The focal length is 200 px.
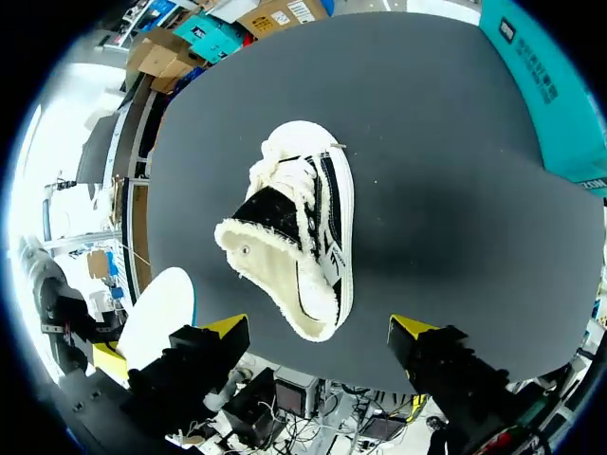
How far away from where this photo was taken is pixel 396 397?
2.417 ft

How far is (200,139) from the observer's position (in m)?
0.334

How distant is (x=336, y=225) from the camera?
0.662 ft

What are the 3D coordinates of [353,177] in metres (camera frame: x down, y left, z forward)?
(-0.077, -0.043, 0.226)

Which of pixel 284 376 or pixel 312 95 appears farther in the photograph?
pixel 284 376

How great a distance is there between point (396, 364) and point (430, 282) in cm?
12.5

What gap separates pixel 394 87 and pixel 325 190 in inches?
7.15

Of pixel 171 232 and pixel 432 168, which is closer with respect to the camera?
pixel 432 168

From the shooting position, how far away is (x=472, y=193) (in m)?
0.172

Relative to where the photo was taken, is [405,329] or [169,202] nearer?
[405,329]

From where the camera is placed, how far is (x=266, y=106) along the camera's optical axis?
0.266m

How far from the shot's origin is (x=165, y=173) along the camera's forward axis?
403 millimetres

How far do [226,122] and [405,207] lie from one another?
0.345 meters

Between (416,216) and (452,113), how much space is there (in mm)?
150

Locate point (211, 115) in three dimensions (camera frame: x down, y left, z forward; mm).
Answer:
(-275, 229, 321)

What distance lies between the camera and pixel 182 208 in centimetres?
36.6

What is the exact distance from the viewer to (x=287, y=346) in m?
0.285
